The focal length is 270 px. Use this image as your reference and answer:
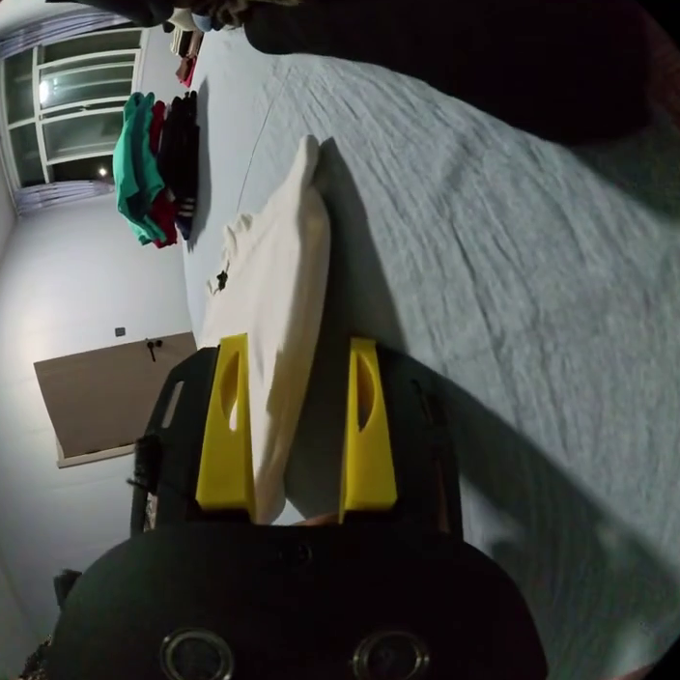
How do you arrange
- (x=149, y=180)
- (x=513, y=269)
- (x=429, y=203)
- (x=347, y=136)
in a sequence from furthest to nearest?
(x=149, y=180), (x=347, y=136), (x=429, y=203), (x=513, y=269)

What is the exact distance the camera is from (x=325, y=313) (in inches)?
8.24

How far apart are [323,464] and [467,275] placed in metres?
0.212

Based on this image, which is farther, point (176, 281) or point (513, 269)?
point (176, 281)

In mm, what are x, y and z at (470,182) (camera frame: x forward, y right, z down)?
(103, 61, -70)

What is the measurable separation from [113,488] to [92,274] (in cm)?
266.0

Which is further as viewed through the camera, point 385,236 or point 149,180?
point 149,180

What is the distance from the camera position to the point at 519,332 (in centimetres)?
10.1

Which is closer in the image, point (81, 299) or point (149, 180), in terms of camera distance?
point (149, 180)

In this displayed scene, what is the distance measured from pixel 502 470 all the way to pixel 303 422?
0.636 feet

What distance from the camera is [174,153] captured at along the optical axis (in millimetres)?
497

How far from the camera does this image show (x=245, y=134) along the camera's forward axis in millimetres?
281

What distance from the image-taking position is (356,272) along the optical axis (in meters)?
0.176

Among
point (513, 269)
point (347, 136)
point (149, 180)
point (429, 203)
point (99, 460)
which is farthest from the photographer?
point (99, 460)

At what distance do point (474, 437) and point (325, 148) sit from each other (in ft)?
0.691

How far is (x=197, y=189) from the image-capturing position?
57.2 centimetres

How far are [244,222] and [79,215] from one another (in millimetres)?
4771

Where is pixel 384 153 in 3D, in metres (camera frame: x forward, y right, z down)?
(0.135, 0.029, -0.107)

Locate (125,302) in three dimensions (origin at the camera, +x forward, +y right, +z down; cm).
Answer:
(260.8, -261.2, -49.5)

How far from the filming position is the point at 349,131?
0.151 m

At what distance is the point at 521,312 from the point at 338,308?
0.410 feet

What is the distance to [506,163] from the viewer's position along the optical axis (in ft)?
0.286

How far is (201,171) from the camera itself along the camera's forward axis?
1.683 feet
